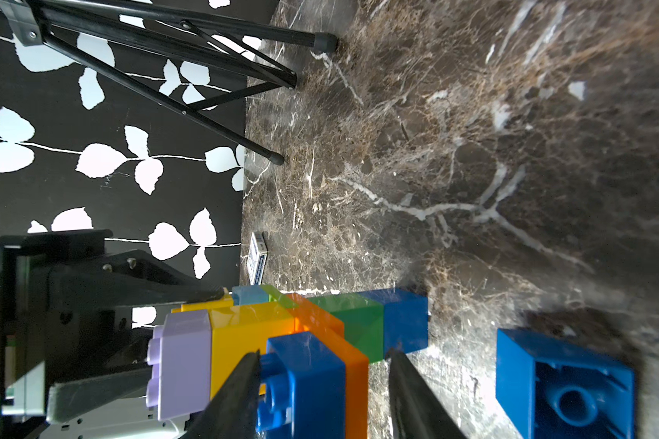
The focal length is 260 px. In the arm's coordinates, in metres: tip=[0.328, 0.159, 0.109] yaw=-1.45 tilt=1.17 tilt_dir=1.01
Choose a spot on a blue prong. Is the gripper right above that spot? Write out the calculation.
Blue prong: at (306, 376)
Spot straight below the gripper: (322, 362)
Gap right in the picture ≈ 0.008 m (as if seen from straight overhead; perspective puts the point's pixel left of the landing spot)
Gap up in the picture ≈ 0.000 m
Picture right, in the arm's axes = (cos(yaw), sin(yaw)) = (cos(-1.45), sin(-1.45)) = (0.121, -0.993)
Picture up, in the arm's axes = (-sin(yaw), cos(yaw)) = (0.993, 0.121)
Move = gap right * picture right + gap up * picture up = 0.008 * (0.121, -0.993) + 0.000 * (0.993, 0.121) = (0.001, -0.008) m
Goal = tip + move = (0.328, 0.159) + (0.001, -0.008) = (0.329, 0.151) m
Distance to move = sqrt(0.001^2 + (-0.008)^2) = 0.008 m
Lined up (within 0.02 m)? 0.008 < 0.02, so yes
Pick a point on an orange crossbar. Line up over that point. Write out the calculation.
Orange crossbar: at (354, 376)
Spot straight below the gripper: (322, 362)
Gap right in the picture ≈ 0.009 m
Gap up in the picture ≈ -0.003 m
Picture right, in the arm's axes = (cos(yaw), sin(yaw)) = (cos(-1.45), sin(-1.45)) = (0.121, -0.993)
Picture up, in the arm's axes = (-sin(yaw), cos(yaw)) = (0.993, 0.121)
Move = gap right * picture right + gap up * picture up = 0.009 * (0.121, -0.993) + (-0.003) * (0.993, 0.121) = (-0.002, -0.009) m
Goal = tip + move = (0.328, 0.159) + (-0.002, -0.009) = (0.326, 0.150) m
Distance to move = sqrt((-0.002)^2 + (-0.009)^2) = 0.009 m
Lined up before the move (within 0.02 m)? 0.009 < 0.02, so yes
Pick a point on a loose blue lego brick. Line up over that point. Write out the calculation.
Loose blue lego brick: at (561, 389)
Spot straight below the gripper: (322, 362)
Gap right in the picture ≈ 0.039 m
Gap up in the picture ≈ -0.010 m
Picture right, in the arm's axes = (cos(yaw), sin(yaw)) = (cos(-1.45), sin(-1.45)) = (0.121, -0.993)
Picture up, in the arm's axes = (-sin(yaw), cos(yaw)) = (0.993, 0.121)
Move = gap right * picture right + gap up * picture up = 0.039 * (0.121, -0.993) + (-0.010) * (0.993, 0.121) = (-0.005, -0.040) m
Goal = tip + move = (0.328, 0.159) + (-0.005, -0.040) = (0.323, 0.119) m
Distance to move = sqrt((-0.005)^2 + (-0.040)^2) = 0.040 m
Lined up before the move (within 0.02 m)? 0.040 >= 0.02, so no
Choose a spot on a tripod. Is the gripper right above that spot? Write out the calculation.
Tripod: at (274, 82)
Spot straight below the gripper: (322, 362)
Gap right in the picture ≈ -0.249 m
Gap up in the picture ≈ 0.274 m
Picture right, in the arm's axes = (cos(yaw), sin(yaw)) = (cos(-1.45), sin(-1.45)) = (0.121, -0.993)
Picture up, in the arm's axes = (-sin(yaw), cos(yaw)) = (0.993, 0.121)
Move = gap right * picture right + gap up * picture up = -0.249 * (0.121, -0.993) + 0.274 * (0.993, 0.121) = (0.242, 0.280) m
Goal = tip + move = (0.328, 0.159) + (0.242, 0.280) = (0.570, 0.439) m
Distance to move = sqrt(0.242^2 + 0.280^2) = 0.370 m
Lined up (within 0.02 m)? 0.370 >= 0.02, so no
